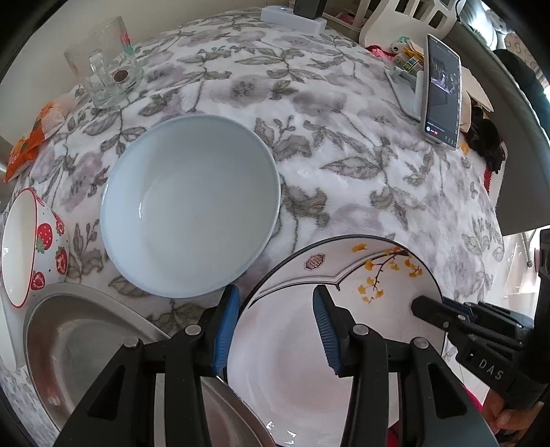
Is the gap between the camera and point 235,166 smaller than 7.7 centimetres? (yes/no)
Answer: No
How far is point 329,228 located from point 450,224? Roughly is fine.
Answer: About 0.16 metres
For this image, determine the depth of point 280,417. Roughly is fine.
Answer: About 0.12 metres
